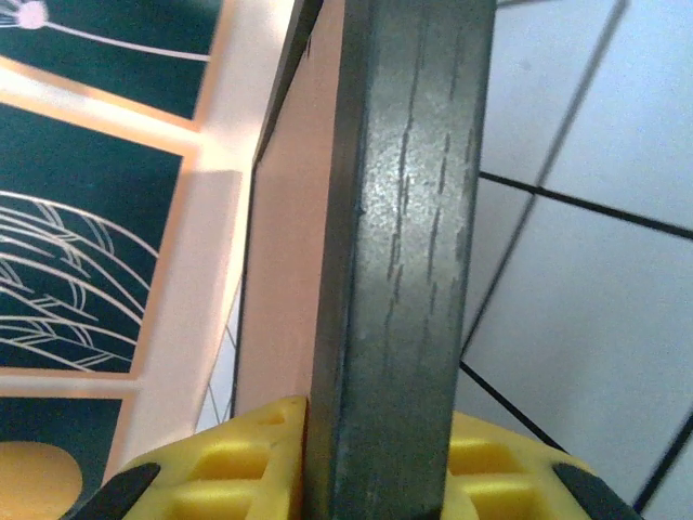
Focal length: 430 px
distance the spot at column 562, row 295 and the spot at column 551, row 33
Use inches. About 5in
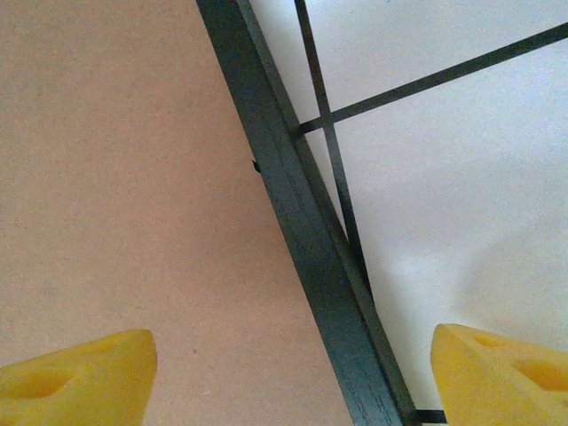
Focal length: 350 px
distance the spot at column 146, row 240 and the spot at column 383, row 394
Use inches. About 5in
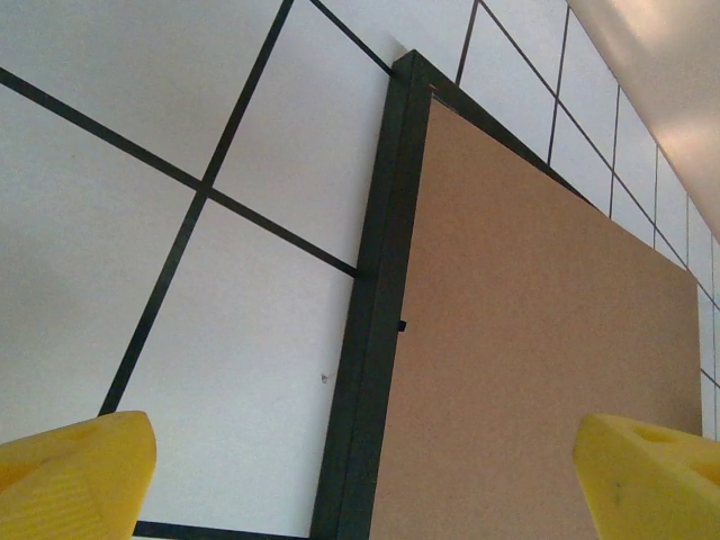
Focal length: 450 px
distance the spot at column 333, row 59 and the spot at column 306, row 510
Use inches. About 7in
